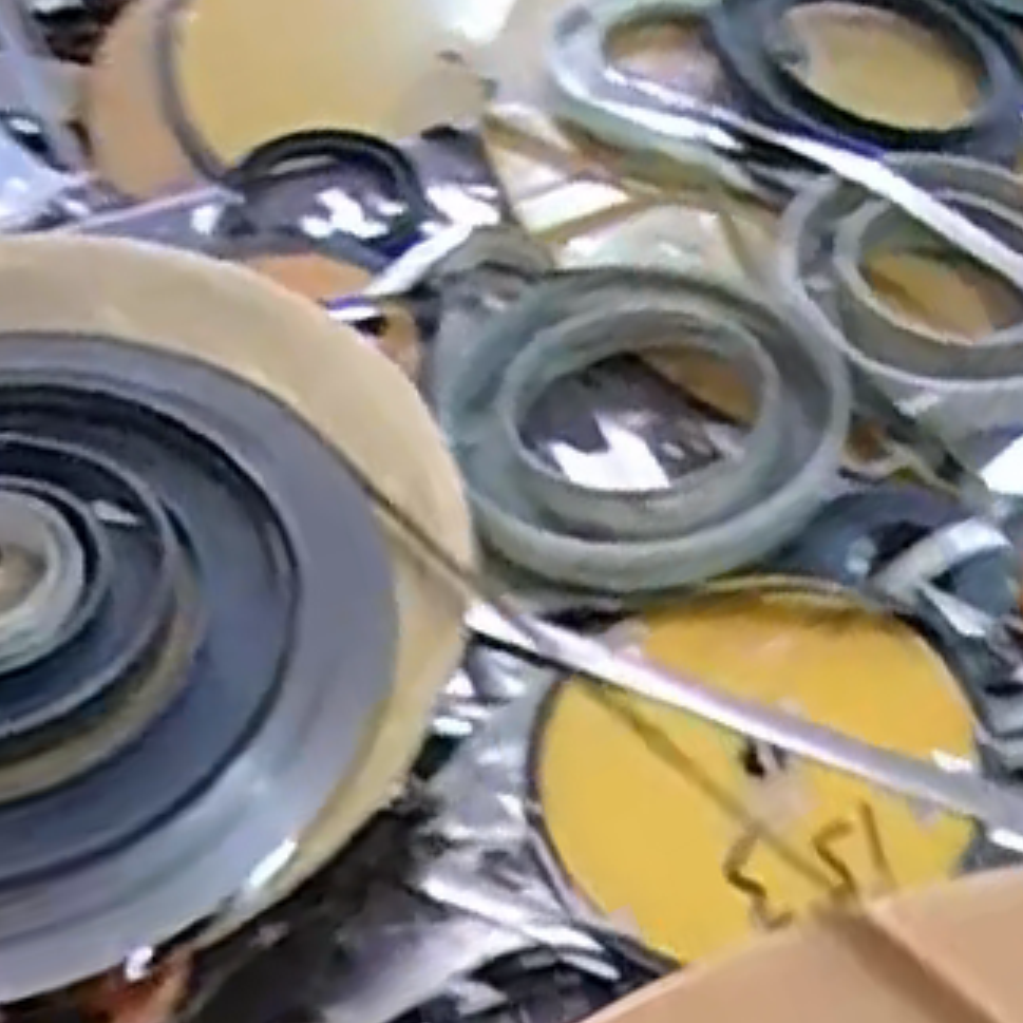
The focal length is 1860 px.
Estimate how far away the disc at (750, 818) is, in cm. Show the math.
Endpoints: (533, 749), (976, 749)
True size ≈ 14.1 cm
Apparent size = 976 − 533 = 443 px
Depth = focal length × true size / apparent size = 1860 × 14.1 / 443 = 59.2 cm
